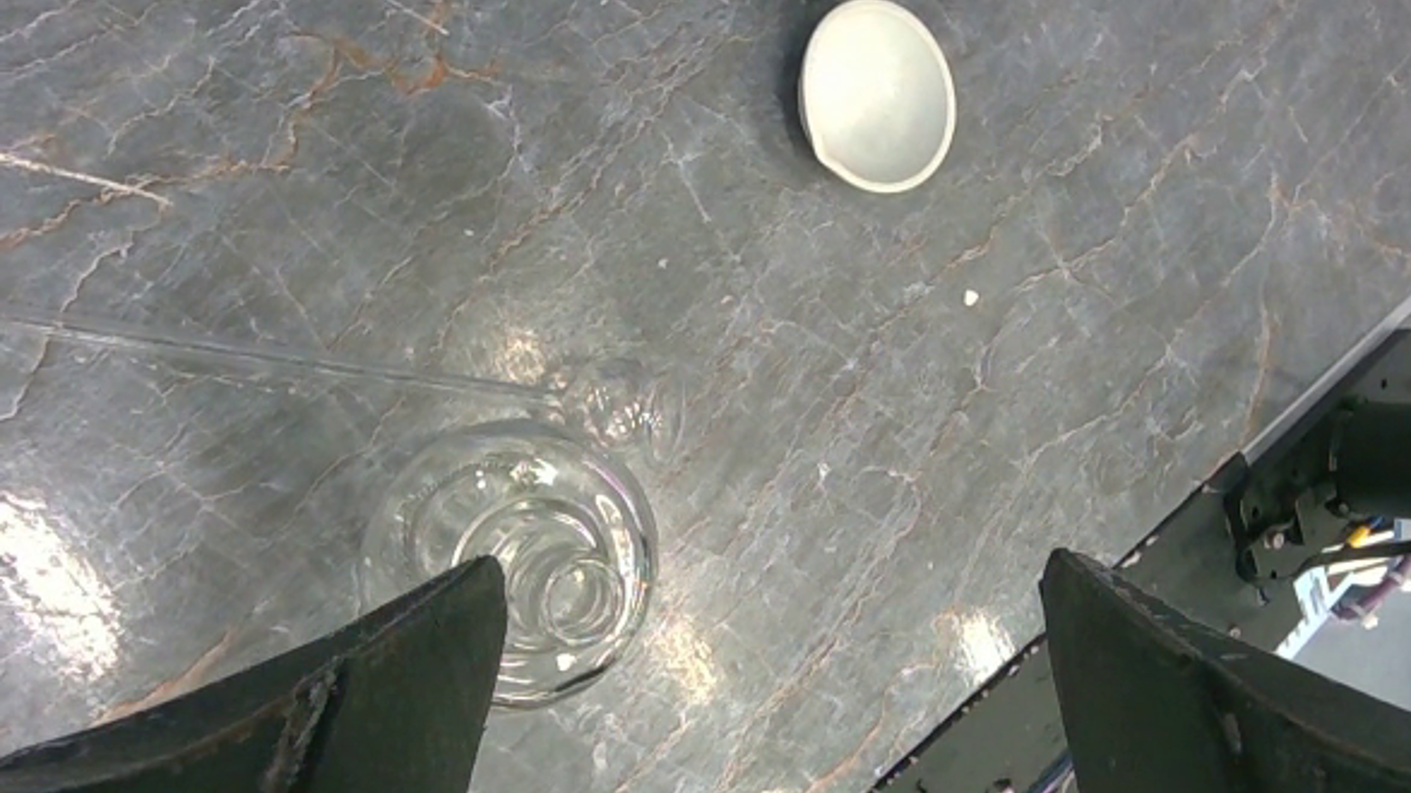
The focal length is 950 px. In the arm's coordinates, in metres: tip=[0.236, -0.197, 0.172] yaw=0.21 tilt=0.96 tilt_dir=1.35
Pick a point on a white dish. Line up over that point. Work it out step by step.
White dish: pixel (878, 92)
Going straight down, the gripper lands at: (507, 499)
Error right in the image ~ 0.130 m
Error up in the image ~ 0.140 m
Image right, in the arm's axes = (cos(yaw), sin(yaw)) = (cos(0.21), sin(0.21)) = (0.978, 0.208)
Image up, in the arm's axes = (-sin(yaw), cos(yaw)) = (-0.208, 0.978)
Move = error right * image right + error up * image up = 0.130 * (0.978, 0.208) + 0.140 * (-0.208, 0.978) = (0.098, 0.164) m
Target = tip + move = (0.236, -0.197) + (0.098, 0.164) = (0.334, -0.033) m
Distance to move = sqrt(0.098**2 + 0.164**2) = 0.191 m
Already lined up (within 0.02 m)? 0.191 >= 0.02, so no
